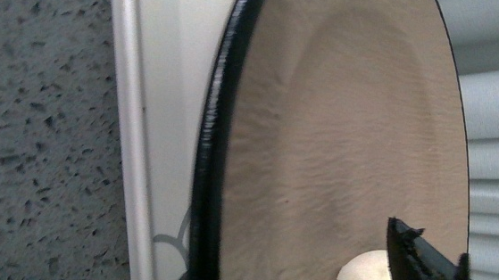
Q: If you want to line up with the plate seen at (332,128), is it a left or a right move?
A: For the plate, it's right.
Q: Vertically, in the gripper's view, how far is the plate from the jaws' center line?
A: You need 0.9 cm up.
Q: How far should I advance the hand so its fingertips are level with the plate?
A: Still 4.5 cm.
